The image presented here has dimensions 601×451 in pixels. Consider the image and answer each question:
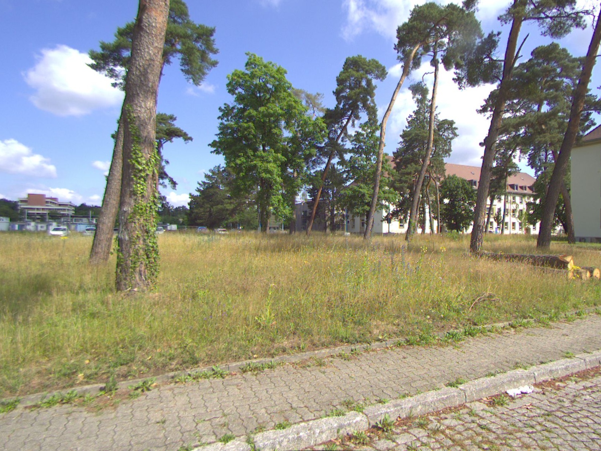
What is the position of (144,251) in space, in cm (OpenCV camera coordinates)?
(-249, 41, 610)

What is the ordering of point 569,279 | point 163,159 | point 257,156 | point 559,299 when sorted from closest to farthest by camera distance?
point 559,299
point 569,279
point 257,156
point 163,159

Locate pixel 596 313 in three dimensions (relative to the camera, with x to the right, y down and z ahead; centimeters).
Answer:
(529, 150, 625)

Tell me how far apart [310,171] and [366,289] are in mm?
32704

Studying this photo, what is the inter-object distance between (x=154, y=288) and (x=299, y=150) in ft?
115

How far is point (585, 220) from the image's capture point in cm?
4232

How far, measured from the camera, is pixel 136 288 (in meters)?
5.77

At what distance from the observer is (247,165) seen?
1548 inches

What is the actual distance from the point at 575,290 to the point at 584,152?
4649 centimetres

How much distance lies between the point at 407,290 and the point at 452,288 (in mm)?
778

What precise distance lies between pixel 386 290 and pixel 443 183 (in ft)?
246

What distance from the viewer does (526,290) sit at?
700 centimetres

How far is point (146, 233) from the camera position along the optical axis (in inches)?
242

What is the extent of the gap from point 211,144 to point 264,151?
8.56m

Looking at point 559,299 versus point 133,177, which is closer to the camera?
point 133,177

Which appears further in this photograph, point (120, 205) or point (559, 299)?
point (559, 299)

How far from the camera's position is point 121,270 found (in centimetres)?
595

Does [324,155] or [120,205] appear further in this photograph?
[324,155]

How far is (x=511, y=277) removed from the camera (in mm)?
7380

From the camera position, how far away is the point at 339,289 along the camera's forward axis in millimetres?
6711

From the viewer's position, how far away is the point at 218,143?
42.4 m

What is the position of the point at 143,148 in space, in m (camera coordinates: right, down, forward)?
(-2.43, -1.15, 5.95)

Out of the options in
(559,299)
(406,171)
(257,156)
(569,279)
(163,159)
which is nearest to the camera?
(559,299)
